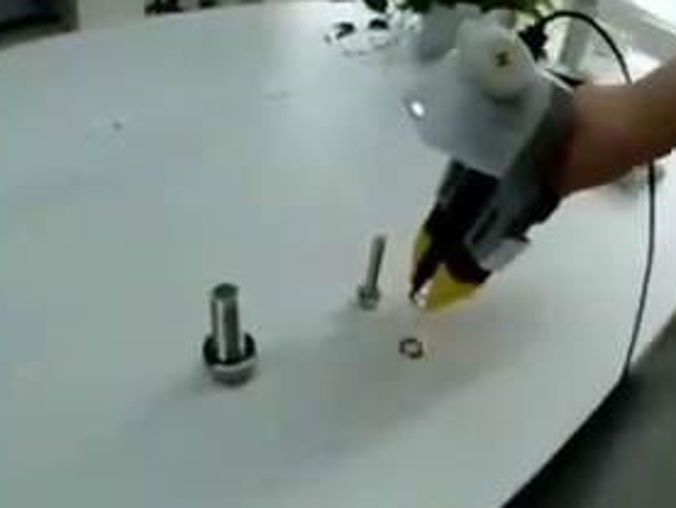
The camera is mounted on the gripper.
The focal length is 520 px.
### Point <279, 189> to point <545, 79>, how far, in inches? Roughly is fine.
13 inches

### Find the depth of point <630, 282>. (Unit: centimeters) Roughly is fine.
47 centimeters

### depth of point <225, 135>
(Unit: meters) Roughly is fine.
0.61 meters

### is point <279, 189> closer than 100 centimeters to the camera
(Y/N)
Y

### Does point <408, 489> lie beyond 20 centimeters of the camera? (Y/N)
Y

